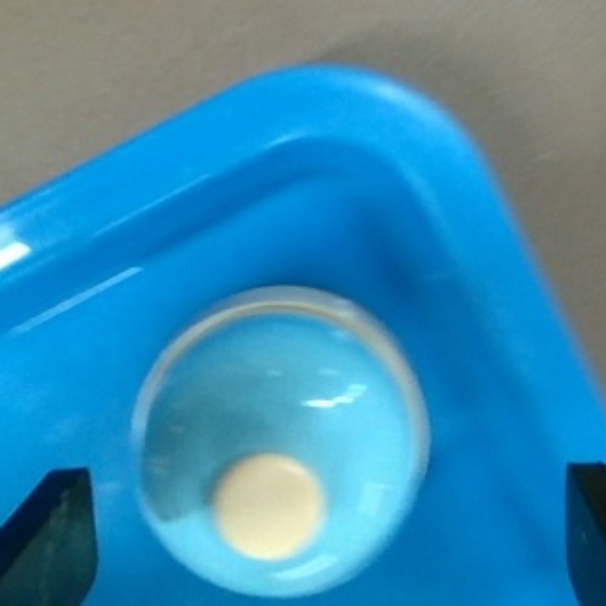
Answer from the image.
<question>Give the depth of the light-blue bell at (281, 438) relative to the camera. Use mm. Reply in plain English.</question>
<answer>Measured from the camera, the light-blue bell at (281, 438) is 153 mm away.</answer>
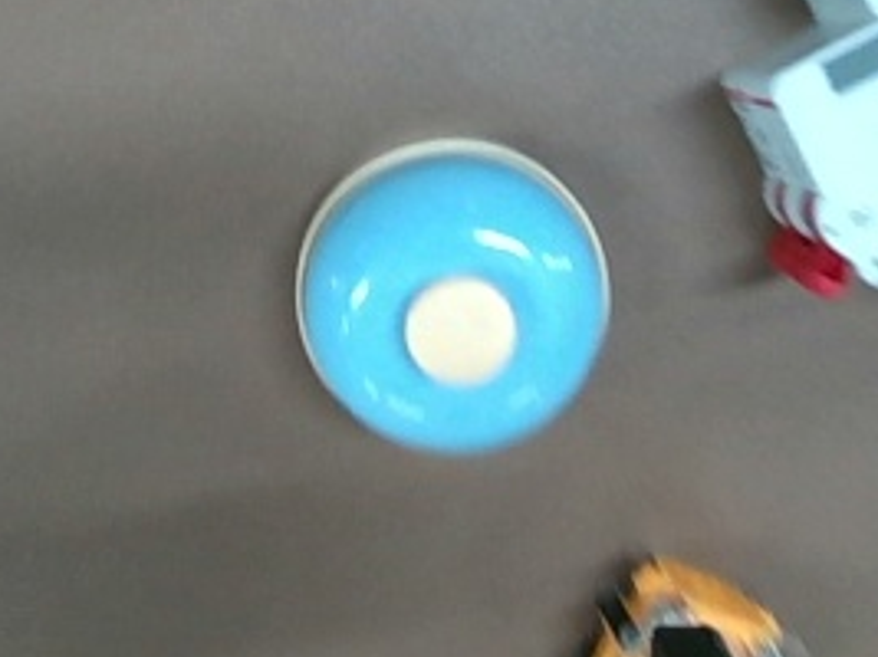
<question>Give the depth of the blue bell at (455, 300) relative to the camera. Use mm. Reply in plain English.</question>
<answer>Measured from the camera, the blue bell at (455, 300) is 232 mm away.</answer>
